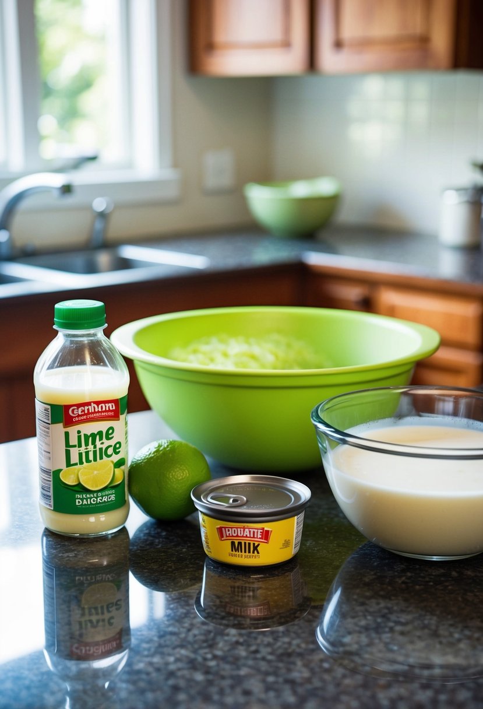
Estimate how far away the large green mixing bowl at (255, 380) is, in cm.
101.8
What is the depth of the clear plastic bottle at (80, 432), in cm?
83.7
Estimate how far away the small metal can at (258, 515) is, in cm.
79.3
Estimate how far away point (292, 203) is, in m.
3.080
